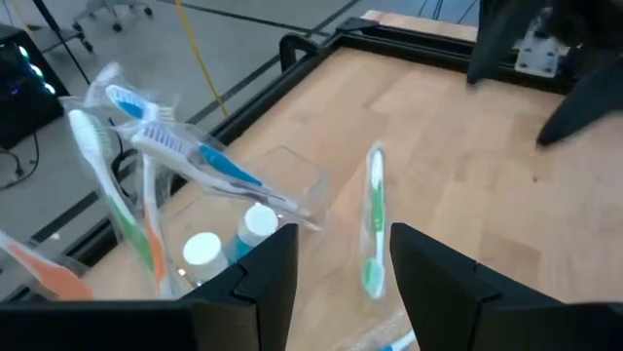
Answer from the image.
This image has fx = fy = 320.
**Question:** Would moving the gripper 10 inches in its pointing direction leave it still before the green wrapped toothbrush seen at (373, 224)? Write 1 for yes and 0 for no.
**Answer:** 0

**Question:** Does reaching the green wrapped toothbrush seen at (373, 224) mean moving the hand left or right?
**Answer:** right

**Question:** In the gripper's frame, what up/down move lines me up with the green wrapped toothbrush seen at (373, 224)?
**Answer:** 3.5 inches down

